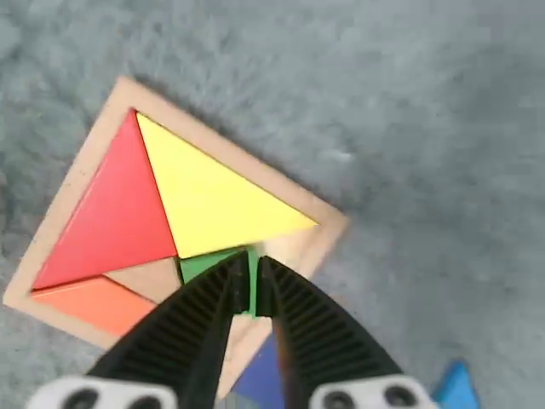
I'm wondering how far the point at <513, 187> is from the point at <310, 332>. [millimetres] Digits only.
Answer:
168
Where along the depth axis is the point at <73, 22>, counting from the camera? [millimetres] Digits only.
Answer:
165
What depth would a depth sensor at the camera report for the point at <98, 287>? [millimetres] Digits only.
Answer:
186
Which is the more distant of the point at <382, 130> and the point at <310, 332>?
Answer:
point at <382, 130>
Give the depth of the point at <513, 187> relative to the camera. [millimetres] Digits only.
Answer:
205
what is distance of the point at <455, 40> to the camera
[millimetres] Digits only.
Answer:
183
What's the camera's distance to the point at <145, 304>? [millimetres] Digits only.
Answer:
191
